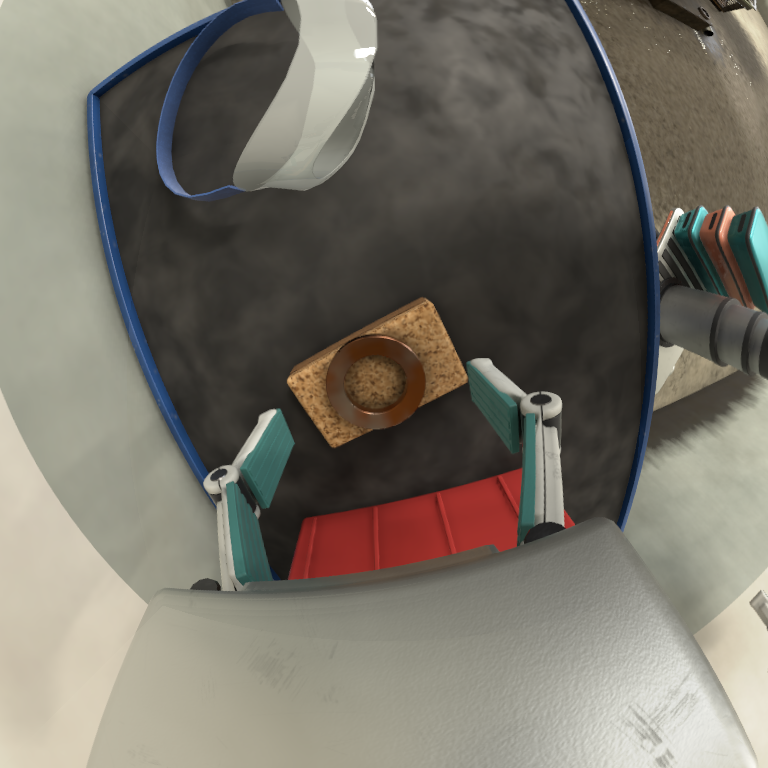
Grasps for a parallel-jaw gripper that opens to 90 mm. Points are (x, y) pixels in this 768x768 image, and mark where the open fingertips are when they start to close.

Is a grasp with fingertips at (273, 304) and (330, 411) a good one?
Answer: No

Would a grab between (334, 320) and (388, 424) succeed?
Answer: Yes

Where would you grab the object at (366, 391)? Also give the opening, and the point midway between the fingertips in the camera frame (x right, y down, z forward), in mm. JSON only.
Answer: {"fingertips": [[315, 335], [369, 434]], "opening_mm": 87, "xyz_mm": [-30, 3, 238]}

